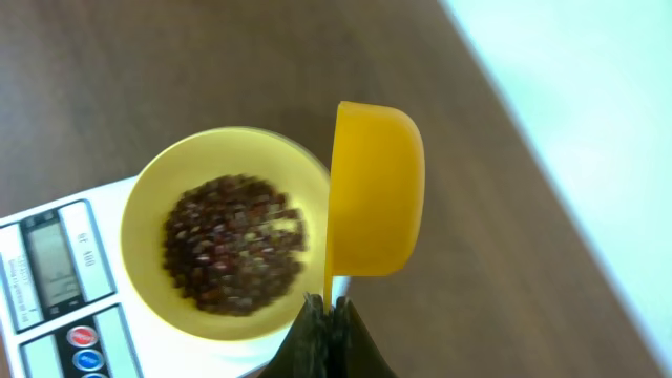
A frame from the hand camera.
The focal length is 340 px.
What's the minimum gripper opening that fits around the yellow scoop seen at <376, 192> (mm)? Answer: 30 millimetres.
